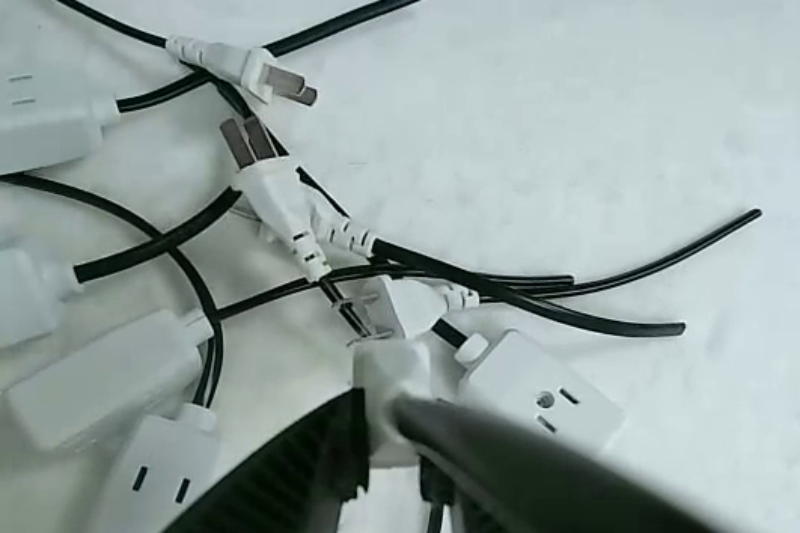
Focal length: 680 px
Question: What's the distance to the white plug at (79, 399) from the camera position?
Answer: I'd estimate 19 cm.

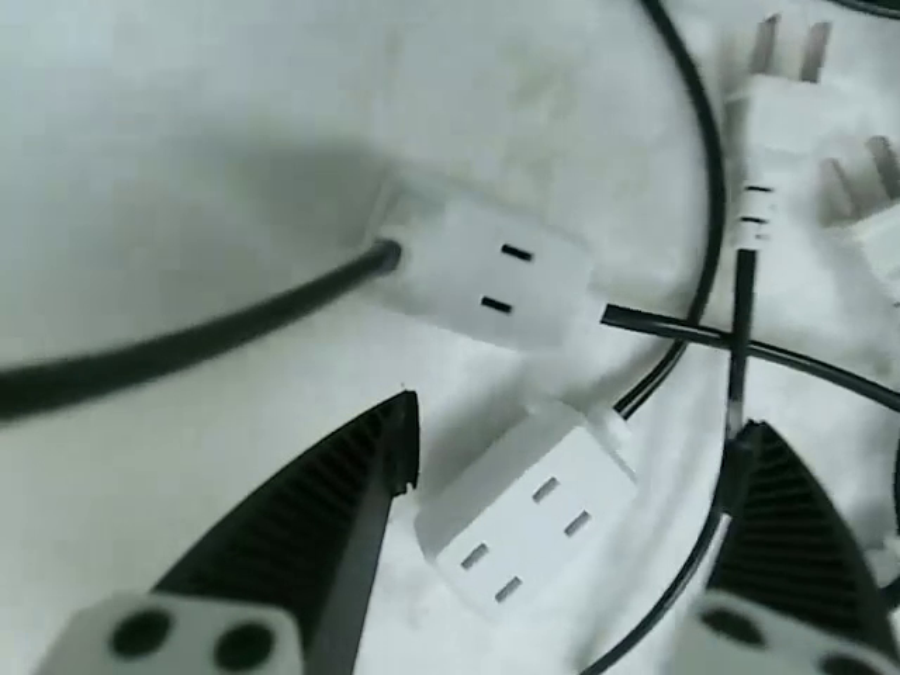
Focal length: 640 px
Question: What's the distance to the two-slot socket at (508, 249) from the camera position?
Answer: I'd estimate 15 cm.

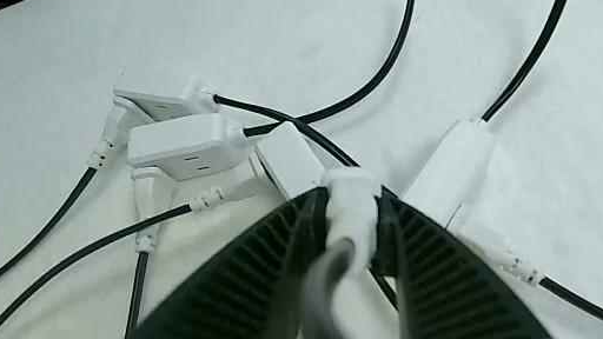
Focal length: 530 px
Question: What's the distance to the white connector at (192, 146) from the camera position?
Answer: I'd estimate 24 cm.

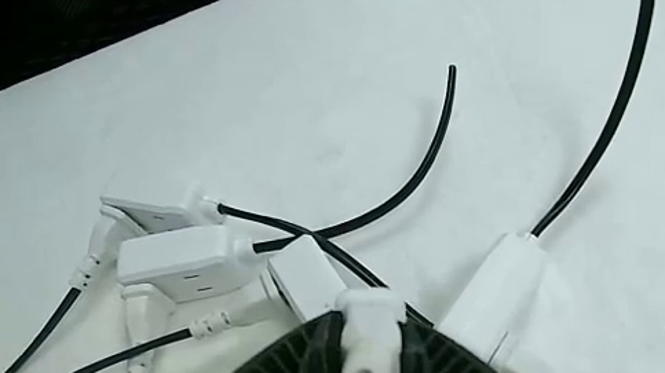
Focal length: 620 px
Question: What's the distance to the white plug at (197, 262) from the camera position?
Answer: I'd estimate 24 cm.

